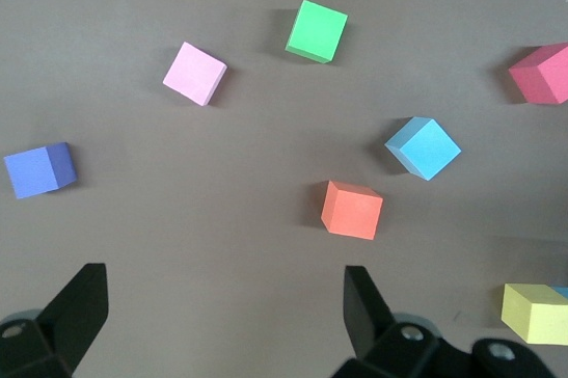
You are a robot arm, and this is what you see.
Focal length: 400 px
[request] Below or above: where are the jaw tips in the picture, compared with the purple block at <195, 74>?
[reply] below
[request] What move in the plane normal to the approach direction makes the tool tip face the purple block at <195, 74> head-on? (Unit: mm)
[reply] left: 62, up: 111
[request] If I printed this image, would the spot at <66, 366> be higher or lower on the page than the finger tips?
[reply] lower
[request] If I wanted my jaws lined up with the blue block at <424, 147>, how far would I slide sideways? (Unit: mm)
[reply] right: 240
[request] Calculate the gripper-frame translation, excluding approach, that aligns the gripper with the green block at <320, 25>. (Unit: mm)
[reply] right: 100, up: 173
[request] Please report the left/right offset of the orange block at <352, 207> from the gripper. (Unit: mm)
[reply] right: 147
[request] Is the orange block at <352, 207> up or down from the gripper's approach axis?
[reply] down
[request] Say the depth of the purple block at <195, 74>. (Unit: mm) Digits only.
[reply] 525
